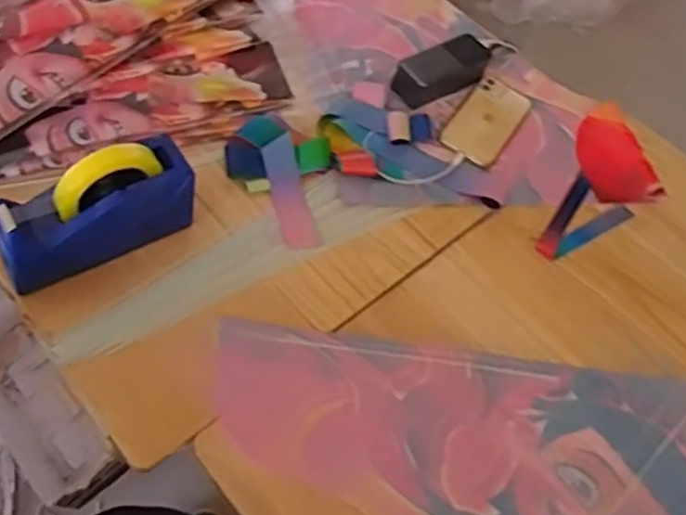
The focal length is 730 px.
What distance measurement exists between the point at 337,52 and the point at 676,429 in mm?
588

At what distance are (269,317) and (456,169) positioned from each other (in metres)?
0.317

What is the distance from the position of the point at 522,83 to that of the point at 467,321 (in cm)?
38.8

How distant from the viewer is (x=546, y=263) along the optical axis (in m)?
0.879

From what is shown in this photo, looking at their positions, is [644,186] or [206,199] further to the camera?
[644,186]

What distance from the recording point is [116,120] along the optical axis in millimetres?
819

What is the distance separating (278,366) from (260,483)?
0.373 ft

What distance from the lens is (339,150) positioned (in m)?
0.886

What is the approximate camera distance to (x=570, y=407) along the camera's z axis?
2.604 feet

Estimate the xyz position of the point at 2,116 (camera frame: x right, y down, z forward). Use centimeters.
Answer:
(-36.7, -15.1, 73.0)

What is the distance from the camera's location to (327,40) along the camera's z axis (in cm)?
98.9

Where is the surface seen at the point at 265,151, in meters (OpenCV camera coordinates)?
(-0.094, -0.126, 0.857)

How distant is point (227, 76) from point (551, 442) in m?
0.544

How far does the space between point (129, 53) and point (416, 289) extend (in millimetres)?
434

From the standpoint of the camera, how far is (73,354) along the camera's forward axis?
69.1 cm

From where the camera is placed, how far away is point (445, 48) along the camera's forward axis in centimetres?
96.3

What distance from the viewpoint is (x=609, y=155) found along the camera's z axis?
96.7 centimetres

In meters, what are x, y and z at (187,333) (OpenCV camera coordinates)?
(-0.159, 0.077, 0.731)

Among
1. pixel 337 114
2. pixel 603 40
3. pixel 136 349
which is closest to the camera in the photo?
pixel 136 349

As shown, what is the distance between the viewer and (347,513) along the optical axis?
2.263ft

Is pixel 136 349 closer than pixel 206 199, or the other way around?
pixel 136 349

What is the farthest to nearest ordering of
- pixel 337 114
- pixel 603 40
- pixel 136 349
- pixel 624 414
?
pixel 603 40
pixel 337 114
pixel 624 414
pixel 136 349

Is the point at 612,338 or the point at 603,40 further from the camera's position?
the point at 603,40
